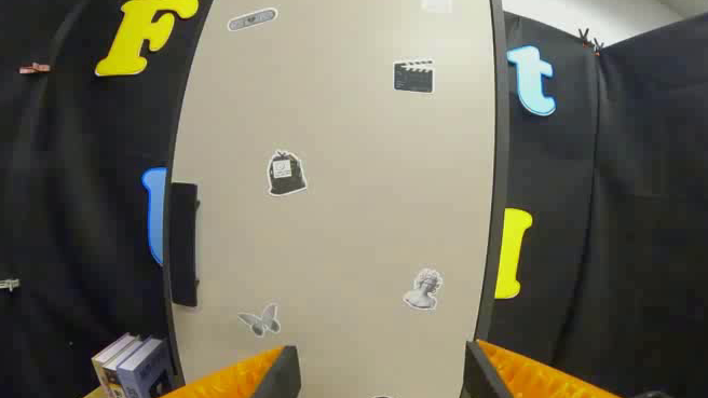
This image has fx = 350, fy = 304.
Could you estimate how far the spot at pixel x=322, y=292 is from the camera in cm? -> 37.9 centimetres
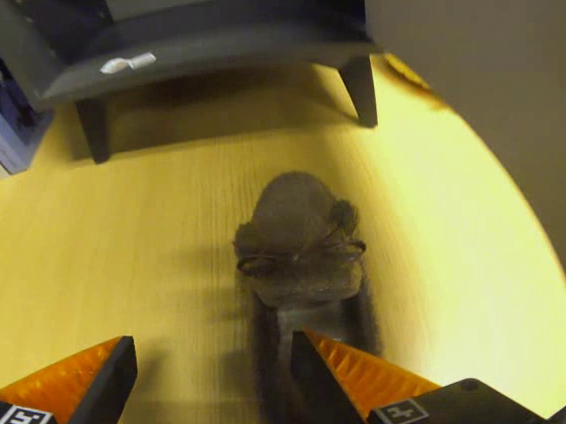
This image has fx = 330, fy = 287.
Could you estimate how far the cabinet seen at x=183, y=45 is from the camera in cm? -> 28.2 centimetres
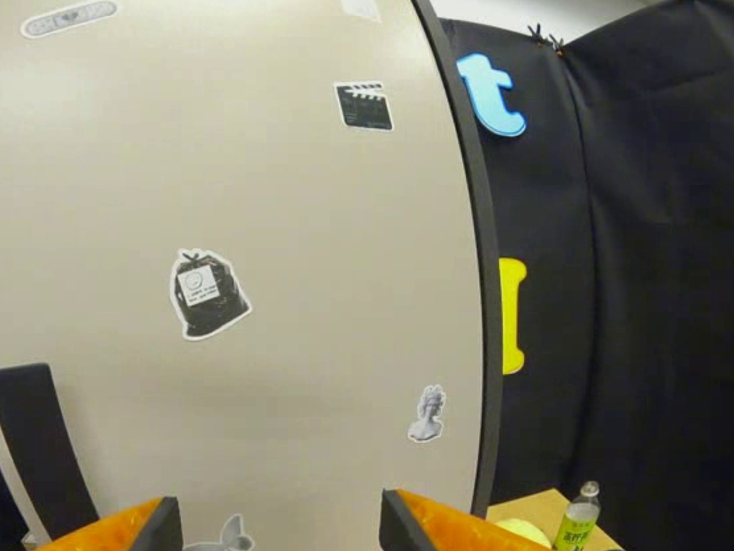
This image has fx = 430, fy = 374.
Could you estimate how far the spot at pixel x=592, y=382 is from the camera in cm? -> 111.7 centimetres
